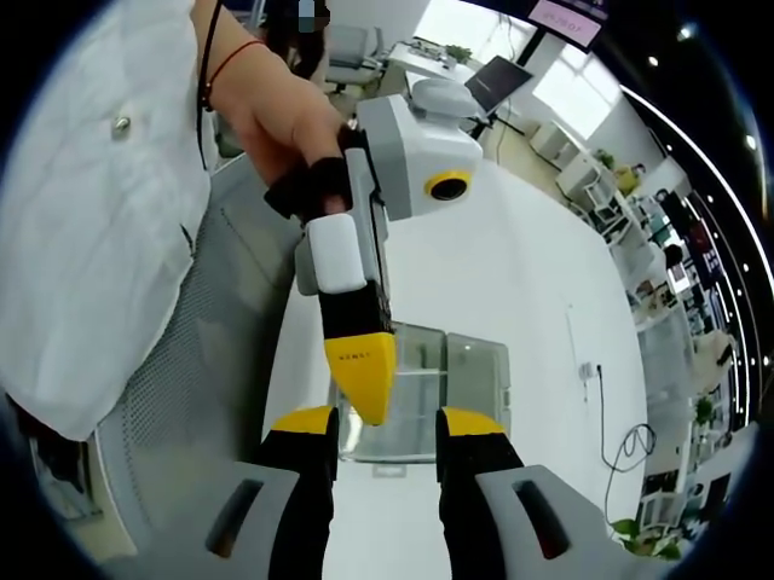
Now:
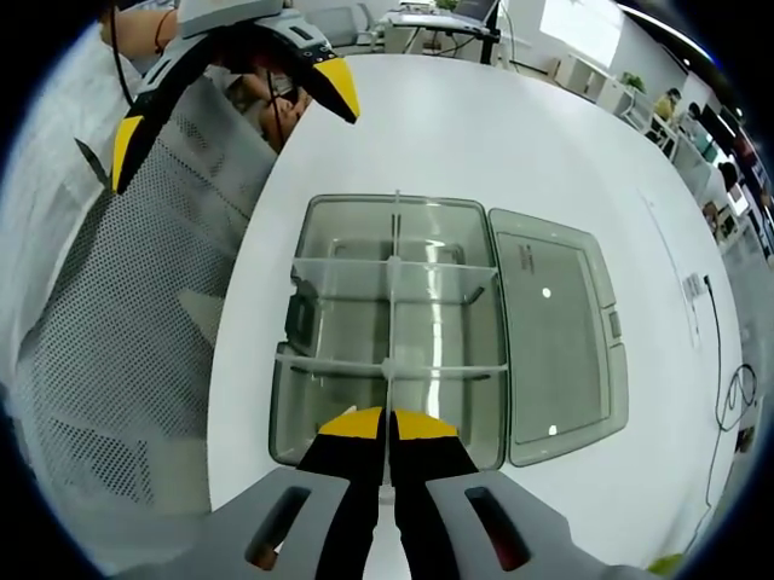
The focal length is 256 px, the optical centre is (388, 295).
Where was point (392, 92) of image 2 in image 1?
hidden
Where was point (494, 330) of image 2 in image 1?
[437, 398]
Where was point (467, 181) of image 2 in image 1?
[434, 290]
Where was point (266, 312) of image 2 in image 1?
[300, 369]
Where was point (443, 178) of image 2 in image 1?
[419, 286]
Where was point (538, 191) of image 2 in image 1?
[480, 300]
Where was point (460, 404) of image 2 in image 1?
[413, 432]
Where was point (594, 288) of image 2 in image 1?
[498, 375]
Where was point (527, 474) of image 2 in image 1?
hidden
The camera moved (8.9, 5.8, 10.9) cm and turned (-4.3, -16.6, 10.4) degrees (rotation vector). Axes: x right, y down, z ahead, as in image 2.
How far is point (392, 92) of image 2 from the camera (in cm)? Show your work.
In image 1: hidden, so can't triangulate
Depth by eye ~ 32.1 cm
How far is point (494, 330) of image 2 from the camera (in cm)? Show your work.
In image 1: (437, 398)
Lens distortion: too large to triangulate
Depth by eye ~ 13.8 cm
